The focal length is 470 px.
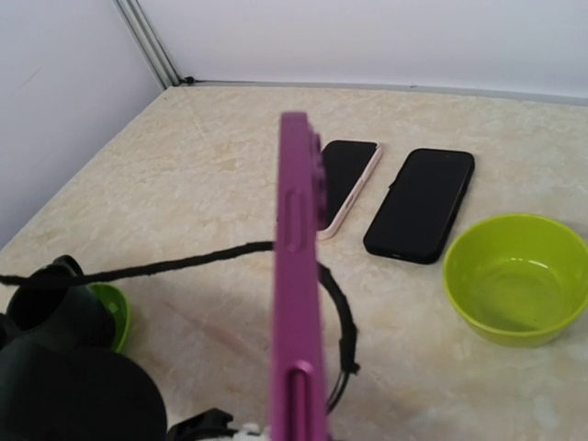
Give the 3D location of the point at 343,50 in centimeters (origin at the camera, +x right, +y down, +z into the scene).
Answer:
(8.1, -25.8, 68.5)

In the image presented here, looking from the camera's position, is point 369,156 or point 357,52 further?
point 357,52

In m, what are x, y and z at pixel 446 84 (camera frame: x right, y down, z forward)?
(0.219, -0.191, 0.626)

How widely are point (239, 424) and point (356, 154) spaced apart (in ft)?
1.065

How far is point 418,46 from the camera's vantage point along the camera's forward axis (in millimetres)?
605

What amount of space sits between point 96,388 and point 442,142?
0.467 metres

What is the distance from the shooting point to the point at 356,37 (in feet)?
2.136

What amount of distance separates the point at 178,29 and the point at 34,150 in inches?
13.97

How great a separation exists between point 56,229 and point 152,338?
338 mm

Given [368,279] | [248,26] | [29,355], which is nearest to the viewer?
[29,355]

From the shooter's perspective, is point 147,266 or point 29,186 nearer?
point 147,266

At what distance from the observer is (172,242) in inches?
22.34

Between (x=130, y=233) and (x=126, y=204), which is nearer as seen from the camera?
(x=130, y=233)

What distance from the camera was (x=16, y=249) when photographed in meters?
0.698

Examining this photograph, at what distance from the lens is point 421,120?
0.570 metres

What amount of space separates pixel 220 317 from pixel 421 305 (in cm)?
19.6

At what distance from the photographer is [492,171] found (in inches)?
18.51

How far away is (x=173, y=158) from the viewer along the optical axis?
28.13 inches

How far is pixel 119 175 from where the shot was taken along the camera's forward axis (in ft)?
2.427

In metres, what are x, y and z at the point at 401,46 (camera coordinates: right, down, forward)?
(0.155, -0.243, 0.621)

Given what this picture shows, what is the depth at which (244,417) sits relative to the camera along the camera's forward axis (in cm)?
37.2

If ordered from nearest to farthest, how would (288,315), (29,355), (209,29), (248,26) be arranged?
(288,315) < (29,355) < (248,26) < (209,29)

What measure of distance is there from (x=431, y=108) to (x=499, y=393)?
0.380 metres
